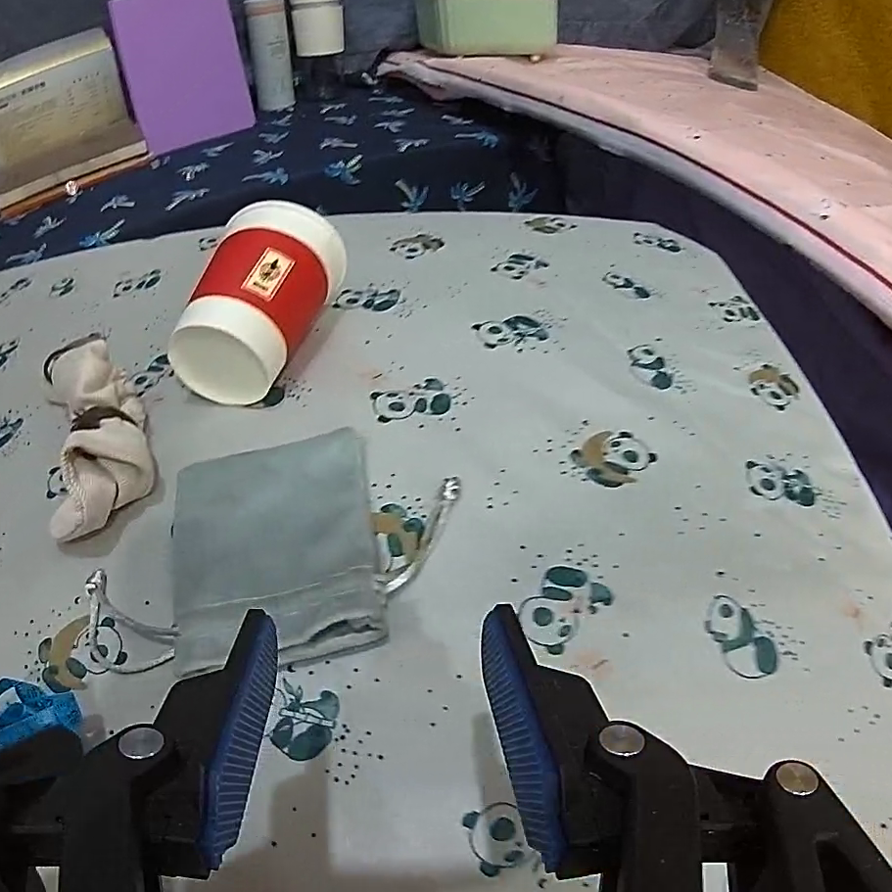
Q: Starting at the camera, which would the arm touch after the shorter straight move, the pouch or the flower vase?
A: the pouch
Q: In this photo, which way should my eyes move to go from the flower vase to the pouch, right or left?
A: left
Q: Laying a cloth over one half of the frame, right or left, which half leaves the book covered?
A: left
Q: If the flower vase slid into the pouch, which way would the pouch get knocked from the camera's view, left or right?
A: left
Q: Scanning the photo from top to bottom, which of the book or the cup would you reach first?
A: the book
